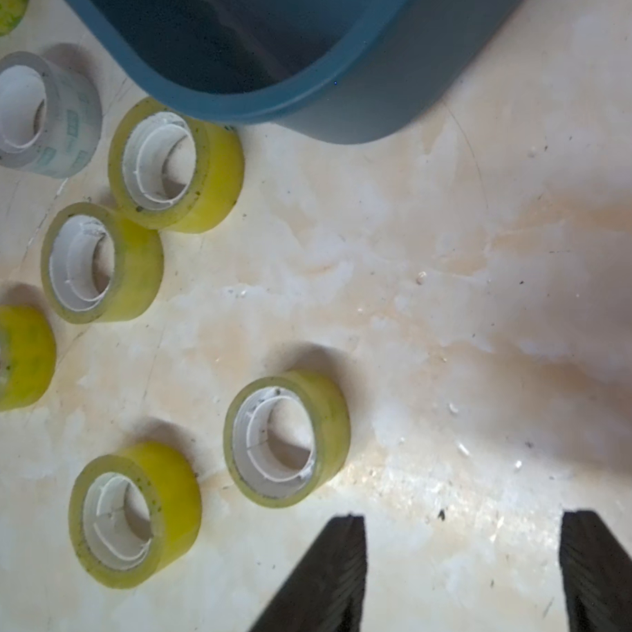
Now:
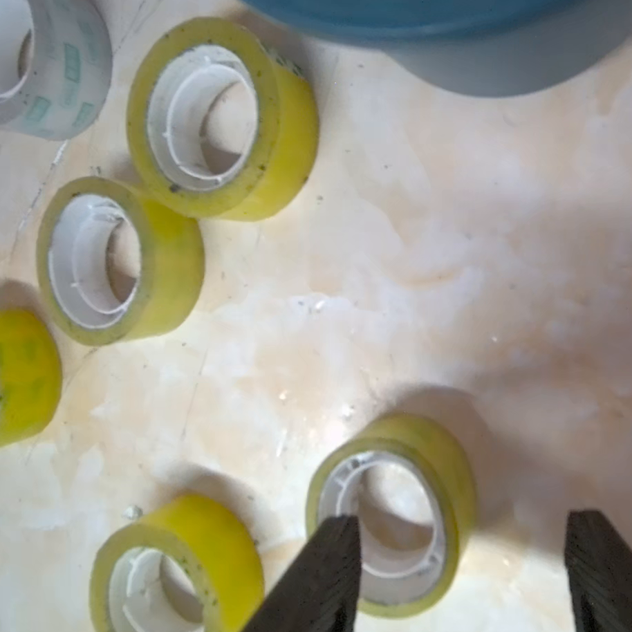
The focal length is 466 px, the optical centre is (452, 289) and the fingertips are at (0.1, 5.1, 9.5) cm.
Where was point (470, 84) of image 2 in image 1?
[337, 134]
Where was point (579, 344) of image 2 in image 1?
[416, 311]
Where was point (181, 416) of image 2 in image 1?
[143, 381]
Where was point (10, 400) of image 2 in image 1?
[15, 370]
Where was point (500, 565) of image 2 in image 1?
[367, 476]
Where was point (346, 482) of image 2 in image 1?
[253, 415]
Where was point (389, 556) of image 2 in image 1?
[284, 470]
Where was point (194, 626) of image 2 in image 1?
[145, 541]
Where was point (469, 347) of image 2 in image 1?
[344, 317]
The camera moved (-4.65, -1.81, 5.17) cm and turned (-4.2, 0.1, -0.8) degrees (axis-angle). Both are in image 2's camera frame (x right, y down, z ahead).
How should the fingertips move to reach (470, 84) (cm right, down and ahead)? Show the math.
In image 1: (337, 134)
Lens distortion: small
Corrected for the turn = (337, 134) rotated by (4.2, -0.1, 0.8) degrees = (335, 93)
Disparity in x = 335 − 470 = -135 px
Pixels from centre = 335 − 452 = -117 px
Depth = (focal length × move right − pixels from centre × move ahead) / disparity = (466 × (-4.65) − (-117) × 5.17) / (-135) = (-2166.9 − (-604.89)) / (-135) = -1562.01 / (-135) = 11.6 cm
Right of the camera ≈ 0.5 cm
Down from the camera ≈ -4.8 cm
From the fingertips = (right, down, depth) − fingertips = (0.5, -4.8, 11.6) − (0.1, 5.1, 9.5) = (0.4, -9.9, 2.1) cm
Between the fingers? no
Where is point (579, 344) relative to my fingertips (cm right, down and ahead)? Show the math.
In image 1: (416, 311)
Lens distortion: small
Corrected for the turn = (416, 311) rotated by (4.2, -0.1, 0.8) degrees = (415, 276)
Disparity in x = 415 − 579 = -164 px
Pixels from centre = 415 − 452 = -37 px
Depth = (focal length × move right − pixels from centre × move ahead) / disparity = (466 × (-4.65) − (-37) × 5.17) / (-164) = (-2166.9 − (-191.29)) / (-164) = -1975.61 / (-164) = 12.0 cm
Right of the camera = (x − centre x) × depth / focal length = (579 − 452) × 12.0 / 466 = 3.3 cm
Down from the camera = (y − centre y) × depth / focal length = (344 − 289) × 12.0 / 466 = 1.4 cm
From the fingertips = (right, down, depth) − fingertips = (3.3, 1.4, 12.0) − (0.1, 5.1, 9.5) = (3.2, -3.7, 2.5) cm
Between the fingers? no
